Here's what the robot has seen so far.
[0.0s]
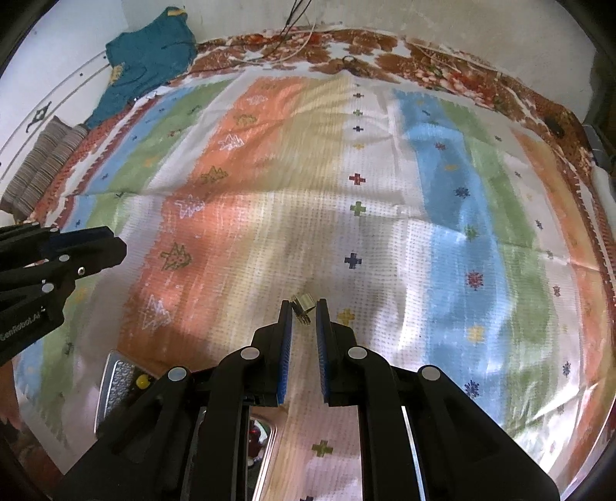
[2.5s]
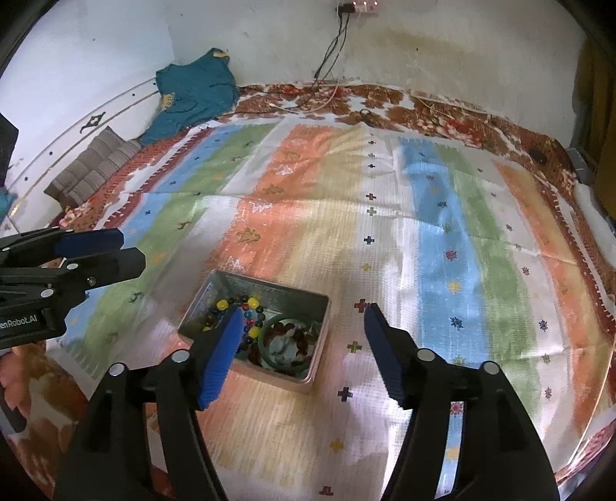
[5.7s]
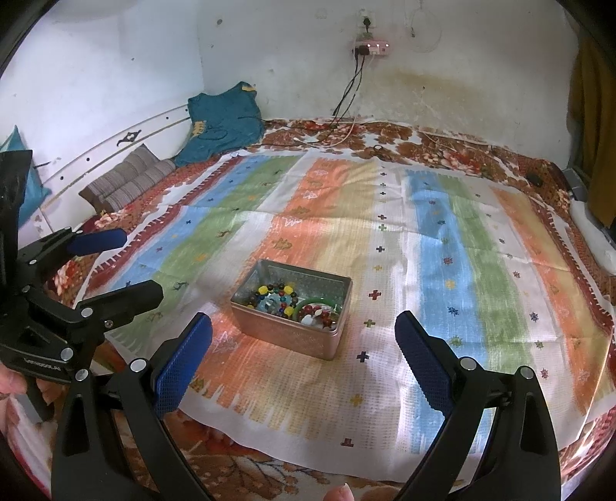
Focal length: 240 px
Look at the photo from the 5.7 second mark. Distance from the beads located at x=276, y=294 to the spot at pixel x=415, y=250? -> 276 millimeters
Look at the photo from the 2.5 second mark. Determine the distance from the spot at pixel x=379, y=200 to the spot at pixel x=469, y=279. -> 214 millimeters
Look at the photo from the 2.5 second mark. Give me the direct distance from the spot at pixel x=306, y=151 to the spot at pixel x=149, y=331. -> 501 millimeters
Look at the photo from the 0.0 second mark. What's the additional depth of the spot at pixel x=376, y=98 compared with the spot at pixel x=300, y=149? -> 72 millimeters
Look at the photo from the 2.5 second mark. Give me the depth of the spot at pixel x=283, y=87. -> 867 millimeters
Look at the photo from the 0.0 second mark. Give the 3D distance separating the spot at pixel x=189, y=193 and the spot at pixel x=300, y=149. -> 160 millimeters
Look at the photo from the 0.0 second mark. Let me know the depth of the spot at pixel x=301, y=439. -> 147 millimeters
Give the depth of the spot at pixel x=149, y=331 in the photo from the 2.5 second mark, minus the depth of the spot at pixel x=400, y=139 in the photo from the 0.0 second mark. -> -57 millimeters
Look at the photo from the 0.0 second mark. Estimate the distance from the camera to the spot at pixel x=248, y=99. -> 384 millimeters
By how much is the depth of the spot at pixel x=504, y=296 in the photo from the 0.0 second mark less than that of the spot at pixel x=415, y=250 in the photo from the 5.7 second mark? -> 232 millimeters
